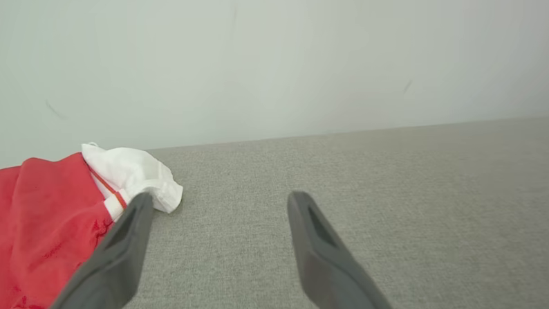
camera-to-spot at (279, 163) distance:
34.5cm
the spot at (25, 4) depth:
45.4cm
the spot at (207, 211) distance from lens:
27.1cm
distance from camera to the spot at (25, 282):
17.1cm
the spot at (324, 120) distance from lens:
59.2cm
